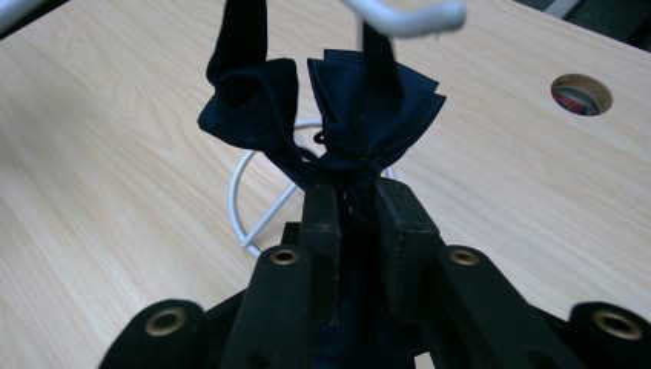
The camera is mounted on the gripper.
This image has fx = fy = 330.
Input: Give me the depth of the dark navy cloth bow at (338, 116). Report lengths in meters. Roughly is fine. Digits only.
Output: 0.12
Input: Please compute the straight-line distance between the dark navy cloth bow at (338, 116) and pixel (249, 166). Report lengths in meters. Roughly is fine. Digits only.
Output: 0.18
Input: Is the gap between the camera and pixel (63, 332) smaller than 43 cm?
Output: Yes
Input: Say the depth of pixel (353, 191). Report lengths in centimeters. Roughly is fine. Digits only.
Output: 11
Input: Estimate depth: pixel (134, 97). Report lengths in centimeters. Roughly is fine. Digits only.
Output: 34
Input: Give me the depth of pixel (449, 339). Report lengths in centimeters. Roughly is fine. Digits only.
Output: 7
